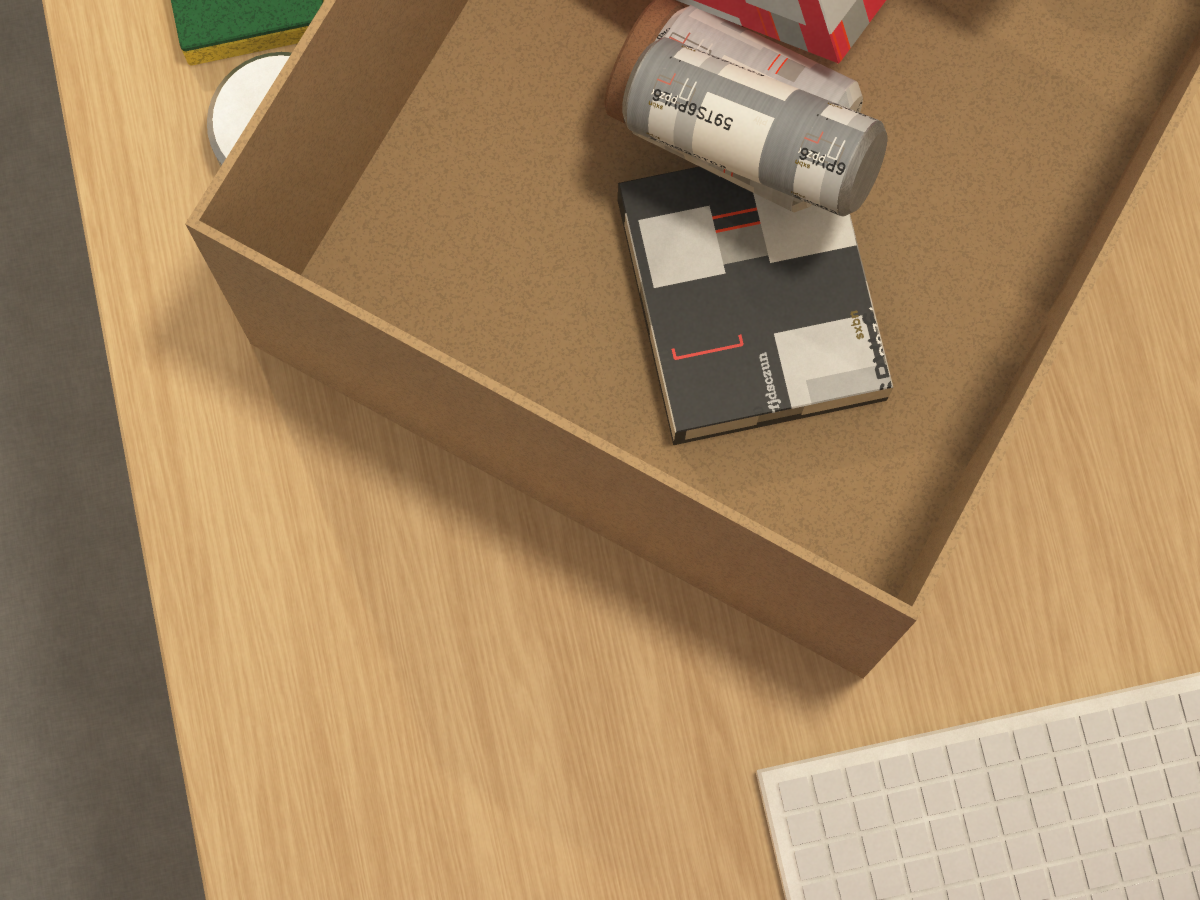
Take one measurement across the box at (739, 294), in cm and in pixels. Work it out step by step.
Physical span ≈ 12.7 cm
Opposite edges: (644, 316), (862, 266)
Apparent span = √((862 - 644)² + (316 - 266)²) = 224 px
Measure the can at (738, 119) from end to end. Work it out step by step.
Physical span ≈ 14.0 cm
Opposite edges: (629, 76), (877, 175)
Apparent span = √((877 - 629)² + (175 - 76)²) = 267 px
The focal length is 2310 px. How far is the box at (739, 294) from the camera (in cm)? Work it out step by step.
Depth = focal length · physical span / apparent span = 2310 · 12.7 / 224 = 131.0 cm
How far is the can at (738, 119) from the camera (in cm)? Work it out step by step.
Depth = focal length · physical span / apparent span = 2310 · 14.0 / 267 = 121.1 cm
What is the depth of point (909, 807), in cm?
126.2
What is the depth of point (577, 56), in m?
1.37
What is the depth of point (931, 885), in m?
1.25
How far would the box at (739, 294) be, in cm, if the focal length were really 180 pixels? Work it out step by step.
Depth = focal length · physical span / apparent span = 180 · 12.7 / 224 = 10.2 cm
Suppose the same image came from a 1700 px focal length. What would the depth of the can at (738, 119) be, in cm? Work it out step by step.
Depth = focal length · physical span / apparent span = 1700 · 14.0 / 267 = 89.1 cm
